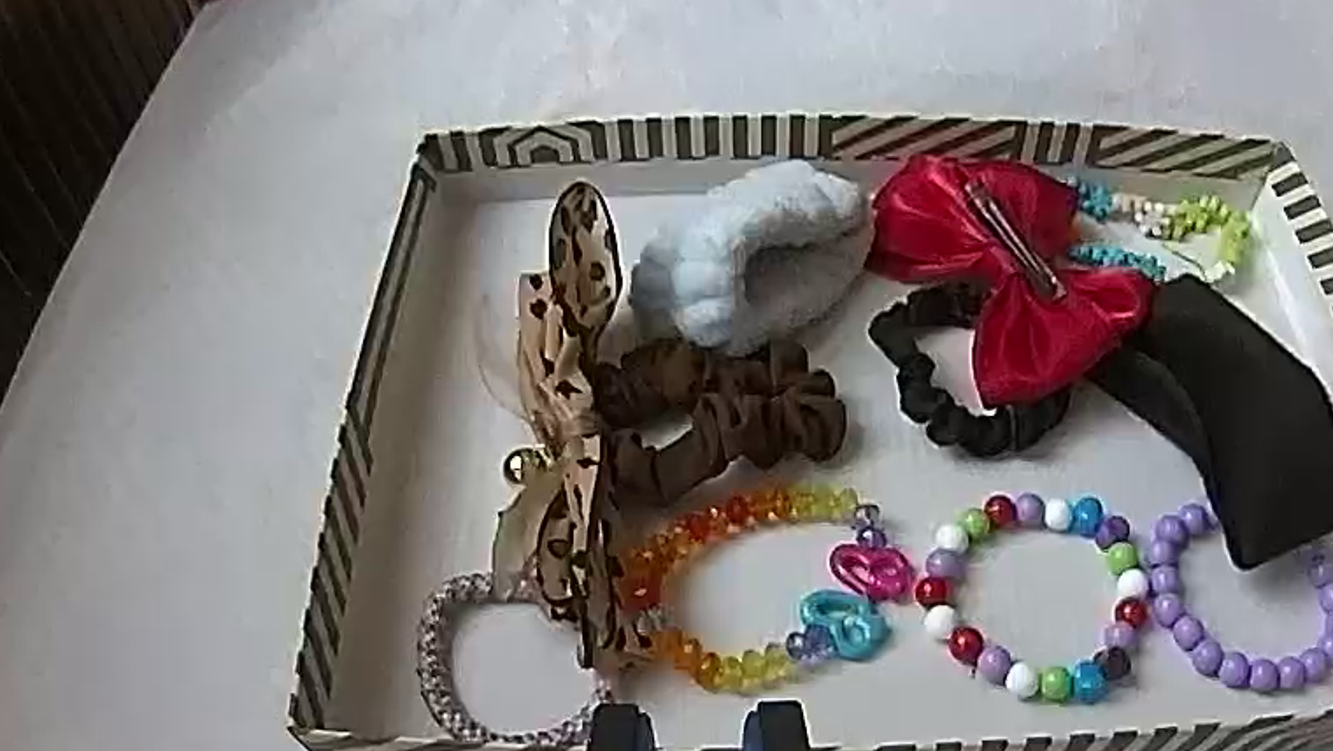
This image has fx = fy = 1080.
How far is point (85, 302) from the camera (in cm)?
37.4
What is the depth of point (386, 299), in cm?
33.0
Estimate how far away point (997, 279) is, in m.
0.34
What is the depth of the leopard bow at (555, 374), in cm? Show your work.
True size ≈ 11.9 cm
Opposite edges: (553, 210), (559, 620)
Size in pixels = sqrt((559 - 553)^2 + (620 - 210)^2) = 410 px
Distance from the camera = focal length * true size / size in pixels = 1080 * 11.9 / 410 = 31.3 cm
